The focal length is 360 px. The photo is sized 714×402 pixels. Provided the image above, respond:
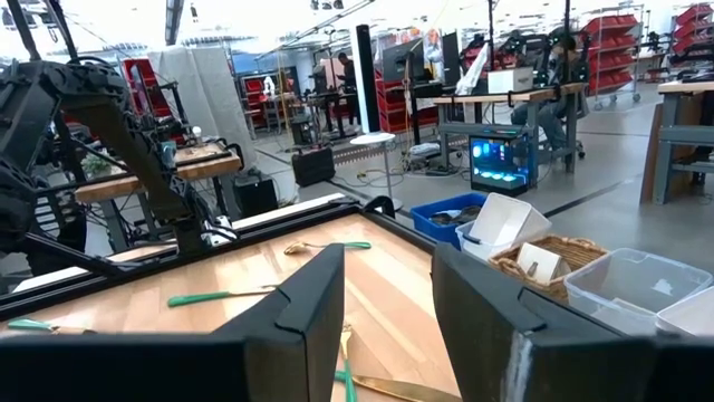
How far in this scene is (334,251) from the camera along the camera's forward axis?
0.097 m

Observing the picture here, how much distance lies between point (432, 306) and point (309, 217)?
0.427 metres

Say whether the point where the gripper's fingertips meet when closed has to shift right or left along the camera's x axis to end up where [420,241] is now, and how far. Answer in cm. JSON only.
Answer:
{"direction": "right", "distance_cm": 10.2}

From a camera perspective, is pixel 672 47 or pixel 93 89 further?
pixel 672 47

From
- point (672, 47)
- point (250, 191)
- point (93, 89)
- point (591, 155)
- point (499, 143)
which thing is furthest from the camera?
point (672, 47)

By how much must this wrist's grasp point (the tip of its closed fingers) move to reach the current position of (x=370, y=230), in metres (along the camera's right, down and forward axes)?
(0.020, 0.042, 0.643)

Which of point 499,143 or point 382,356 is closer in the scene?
point 382,356

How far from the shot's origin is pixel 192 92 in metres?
3.680

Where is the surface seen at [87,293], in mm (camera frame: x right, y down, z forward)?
(-489, 167, 655)

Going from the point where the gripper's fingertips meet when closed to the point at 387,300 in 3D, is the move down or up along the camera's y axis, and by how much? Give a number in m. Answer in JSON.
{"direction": "down", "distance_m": 0.120}

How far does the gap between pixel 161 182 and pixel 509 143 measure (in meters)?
3.228

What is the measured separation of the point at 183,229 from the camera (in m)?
0.715

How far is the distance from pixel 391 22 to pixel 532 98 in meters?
2.960

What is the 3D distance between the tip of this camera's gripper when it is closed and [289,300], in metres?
0.046

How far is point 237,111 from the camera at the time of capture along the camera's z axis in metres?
3.883

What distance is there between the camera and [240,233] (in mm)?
800

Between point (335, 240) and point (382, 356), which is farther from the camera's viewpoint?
point (335, 240)

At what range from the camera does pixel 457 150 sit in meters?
4.610

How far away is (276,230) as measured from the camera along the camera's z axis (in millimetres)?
793

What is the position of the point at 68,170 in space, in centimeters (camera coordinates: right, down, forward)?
(-150.6, -16.3, 188.3)

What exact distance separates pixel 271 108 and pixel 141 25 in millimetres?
1997

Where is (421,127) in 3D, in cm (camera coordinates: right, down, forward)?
(96.8, -109.8, 543.0)

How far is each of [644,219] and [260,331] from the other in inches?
127.69

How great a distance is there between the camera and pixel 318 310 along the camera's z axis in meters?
0.067

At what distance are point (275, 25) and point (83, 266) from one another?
5.715 metres

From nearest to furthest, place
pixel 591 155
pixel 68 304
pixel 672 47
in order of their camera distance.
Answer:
pixel 68 304 < pixel 591 155 < pixel 672 47

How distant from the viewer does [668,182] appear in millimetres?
2757
